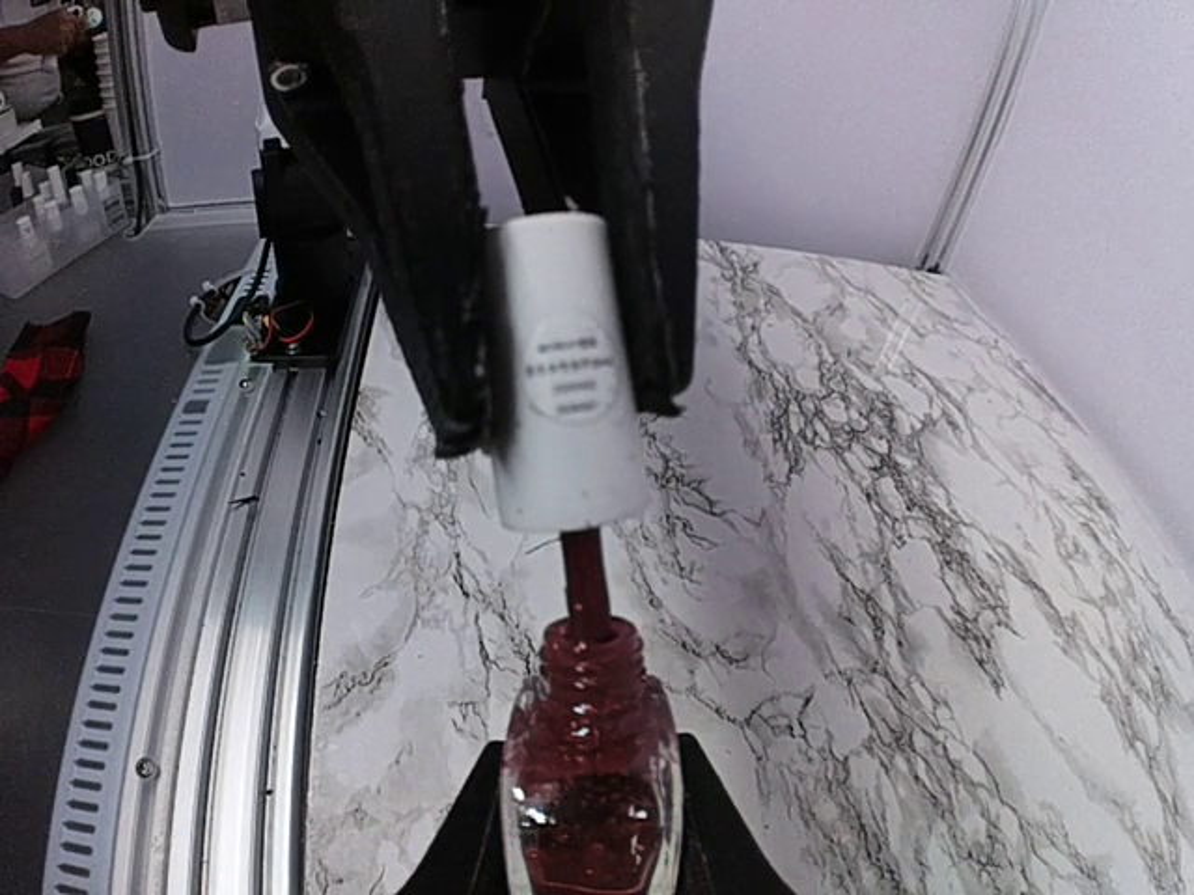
**width of the white cap near (566, 448)? In centimetres, please.**
~1.2cm

**What is the distance between the bottle near (590, 759) and the white cap near (566, 448), measured point to point? In centimetres, please.**
~3.4cm

**Longest side of the white cap near (566, 448) — how long? In centimetres, please.**
~2.9cm

**At what distance from the camera does the bottle near (590, 759) appear? In centimetres, please.**
~6.4cm

